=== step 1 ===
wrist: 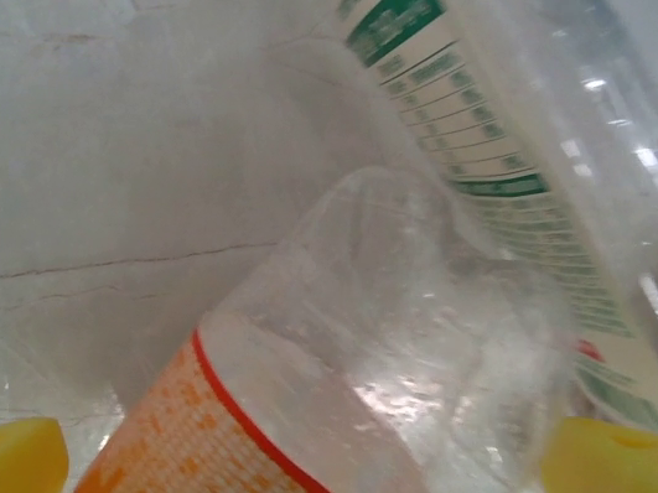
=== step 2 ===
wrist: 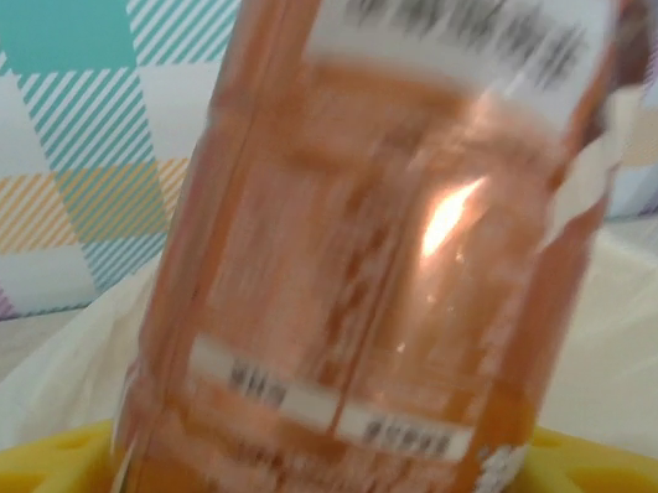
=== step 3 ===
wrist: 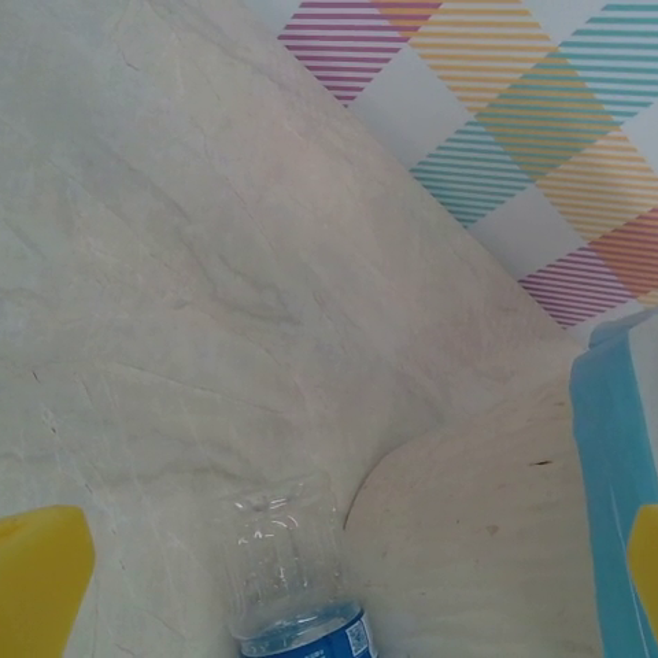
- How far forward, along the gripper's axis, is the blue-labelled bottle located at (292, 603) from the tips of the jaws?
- around 131 millimeters
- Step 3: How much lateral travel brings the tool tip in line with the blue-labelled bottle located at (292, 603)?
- 35 millimeters to the left
